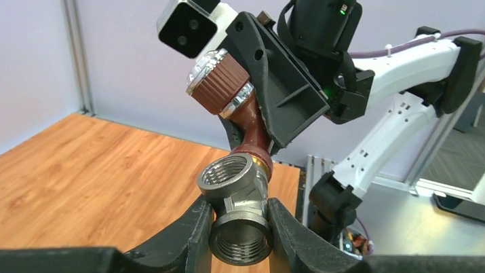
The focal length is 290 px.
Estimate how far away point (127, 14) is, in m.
0.77
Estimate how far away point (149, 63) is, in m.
0.83
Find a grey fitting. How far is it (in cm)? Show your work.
Position in the image: (231, 181)
Endpoints: (227, 155), (248, 264)
Apparent span = sqrt((248 - 227)**2 + (264 - 155)**2) = 111 px
Physical span ~ 4.8 cm
Distance = focal length * physical span / apparent span = 290 * 4.8 / 111 = 12.5 cm
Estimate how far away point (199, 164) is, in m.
0.77
